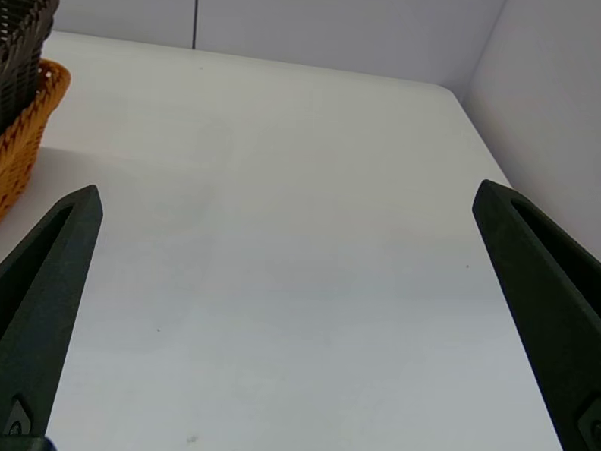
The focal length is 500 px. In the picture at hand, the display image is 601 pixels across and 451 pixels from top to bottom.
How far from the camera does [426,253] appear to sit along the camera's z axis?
0.488 meters

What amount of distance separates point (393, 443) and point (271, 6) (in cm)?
59.2

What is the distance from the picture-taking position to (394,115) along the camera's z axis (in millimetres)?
719

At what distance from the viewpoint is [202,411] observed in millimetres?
298

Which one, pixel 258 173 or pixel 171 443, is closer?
pixel 171 443

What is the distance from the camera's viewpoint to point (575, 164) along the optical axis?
0.554m

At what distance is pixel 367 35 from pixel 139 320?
1.860ft

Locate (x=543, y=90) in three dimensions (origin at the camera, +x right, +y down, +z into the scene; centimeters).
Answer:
(27.9, -15.6, 61.6)

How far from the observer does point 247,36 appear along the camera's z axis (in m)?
0.716

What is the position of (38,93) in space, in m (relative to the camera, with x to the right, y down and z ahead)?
(-0.224, -0.116, 0.385)

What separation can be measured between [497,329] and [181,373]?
0.878 feet

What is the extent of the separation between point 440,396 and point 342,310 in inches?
3.64

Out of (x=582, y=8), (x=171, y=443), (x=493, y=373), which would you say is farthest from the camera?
(x=582, y=8)

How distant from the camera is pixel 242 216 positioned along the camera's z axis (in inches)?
18.11

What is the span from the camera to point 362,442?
0.316m

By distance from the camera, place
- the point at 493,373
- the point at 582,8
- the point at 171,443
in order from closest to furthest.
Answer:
the point at 171,443 < the point at 493,373 < the point at 582,8

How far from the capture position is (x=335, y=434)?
31.4 cm

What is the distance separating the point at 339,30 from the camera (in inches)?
28.66

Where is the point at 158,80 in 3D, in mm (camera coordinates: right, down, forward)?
(-190, -195, 637)

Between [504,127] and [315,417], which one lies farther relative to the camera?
[504,127]

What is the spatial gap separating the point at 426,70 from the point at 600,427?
749 millimetres

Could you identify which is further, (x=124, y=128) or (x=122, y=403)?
(x=124, y=128)

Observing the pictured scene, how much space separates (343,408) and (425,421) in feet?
0.187
